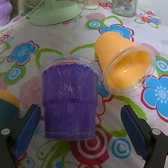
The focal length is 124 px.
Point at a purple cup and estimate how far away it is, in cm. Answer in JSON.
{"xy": [69, 101], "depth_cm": 10.8}
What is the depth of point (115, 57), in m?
0.13
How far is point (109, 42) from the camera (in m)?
0.16
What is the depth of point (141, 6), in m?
0.39
